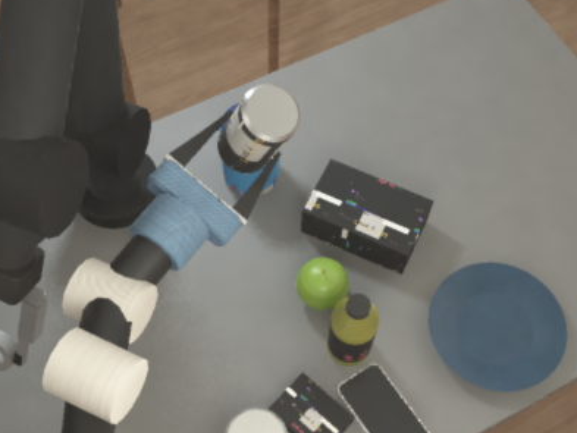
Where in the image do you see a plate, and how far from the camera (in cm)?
(498, 326), 111.3 cm

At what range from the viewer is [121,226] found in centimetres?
117.4

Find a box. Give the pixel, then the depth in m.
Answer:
[366,216], 1.130 m

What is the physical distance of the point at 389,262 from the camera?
1.137 meters

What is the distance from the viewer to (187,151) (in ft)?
2.923

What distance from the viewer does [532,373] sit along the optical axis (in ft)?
3.511

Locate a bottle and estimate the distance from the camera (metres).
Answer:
(353, 330), 0.993 metres

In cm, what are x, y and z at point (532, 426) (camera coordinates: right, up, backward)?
(54.5, -46.9, -177.7)

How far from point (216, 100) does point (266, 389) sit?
482 millimetres

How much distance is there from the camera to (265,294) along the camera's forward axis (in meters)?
1.135

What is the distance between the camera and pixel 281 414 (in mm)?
1022

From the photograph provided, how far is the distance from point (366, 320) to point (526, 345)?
26.1 centimetres

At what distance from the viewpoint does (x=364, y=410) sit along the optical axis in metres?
1.047

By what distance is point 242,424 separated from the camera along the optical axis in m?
0.932

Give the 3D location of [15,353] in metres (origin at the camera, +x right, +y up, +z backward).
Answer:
(-0.326, -0.163, -0.963)
